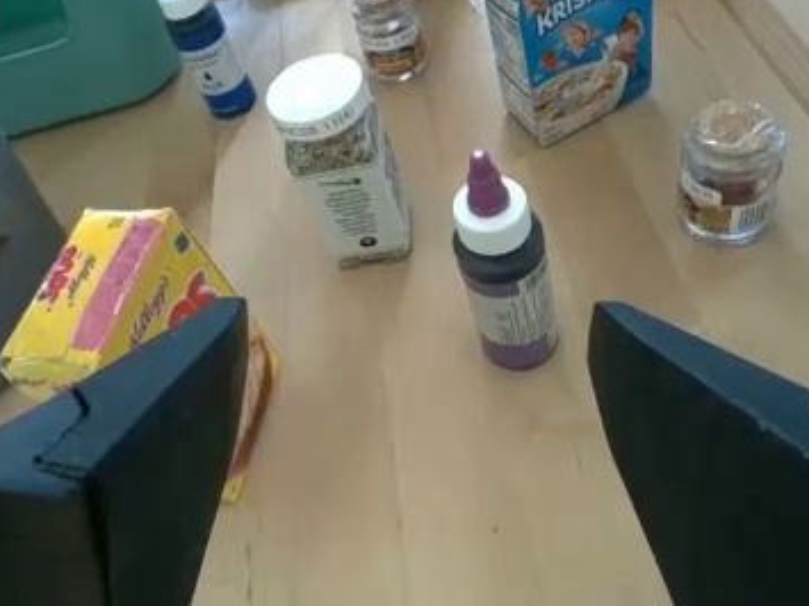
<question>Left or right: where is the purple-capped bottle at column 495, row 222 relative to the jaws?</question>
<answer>Right</answer>
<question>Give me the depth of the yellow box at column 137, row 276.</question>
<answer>265 millimetres</answer>
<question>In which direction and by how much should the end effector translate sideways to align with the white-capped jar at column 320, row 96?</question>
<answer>Left: 23 millimetres</answer>
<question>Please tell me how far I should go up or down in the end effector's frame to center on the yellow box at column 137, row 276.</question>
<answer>Down: 60 millimetres</answer>
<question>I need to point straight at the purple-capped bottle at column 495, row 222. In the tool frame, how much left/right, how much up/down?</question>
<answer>Right: 43 millimetres, down: 42 millimetres</answer>
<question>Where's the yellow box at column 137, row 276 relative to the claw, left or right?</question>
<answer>Left</answer>
